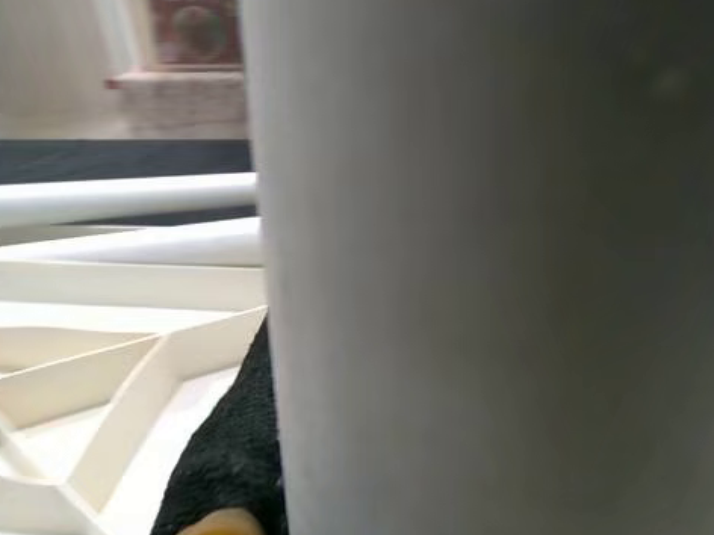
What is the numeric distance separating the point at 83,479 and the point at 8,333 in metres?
0.12

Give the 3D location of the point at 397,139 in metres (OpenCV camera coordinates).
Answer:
(0.003, -0.010, 0.047)

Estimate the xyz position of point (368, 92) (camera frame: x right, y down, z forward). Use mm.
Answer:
(1, -13, 47)

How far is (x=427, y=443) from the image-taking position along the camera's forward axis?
2.22 inches

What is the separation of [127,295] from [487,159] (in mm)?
339

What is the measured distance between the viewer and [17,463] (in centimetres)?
24.4

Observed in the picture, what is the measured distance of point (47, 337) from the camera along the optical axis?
0.30 m

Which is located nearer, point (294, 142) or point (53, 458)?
point (294, 142)

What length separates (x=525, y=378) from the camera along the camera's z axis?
5.1 centimetres

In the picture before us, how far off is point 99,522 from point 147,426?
0.05 metres

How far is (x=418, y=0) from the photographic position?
0.04 m

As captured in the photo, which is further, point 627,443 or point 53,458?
point 53,458

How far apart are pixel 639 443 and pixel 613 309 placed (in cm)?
1.4

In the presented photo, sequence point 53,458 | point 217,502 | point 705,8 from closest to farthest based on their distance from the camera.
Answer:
point 705,8, point 217,502, point 53,458

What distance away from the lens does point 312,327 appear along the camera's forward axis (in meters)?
0.06

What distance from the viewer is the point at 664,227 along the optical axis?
0.143 feet

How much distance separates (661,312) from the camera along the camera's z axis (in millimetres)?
46

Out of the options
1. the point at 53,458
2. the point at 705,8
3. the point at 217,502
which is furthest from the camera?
the point at 53,458

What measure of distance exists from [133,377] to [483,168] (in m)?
0.24

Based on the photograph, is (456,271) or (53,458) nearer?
(456,271)

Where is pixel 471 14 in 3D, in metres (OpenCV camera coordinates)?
(0.008, -0.018, 0.041)

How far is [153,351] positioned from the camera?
0.866 feet
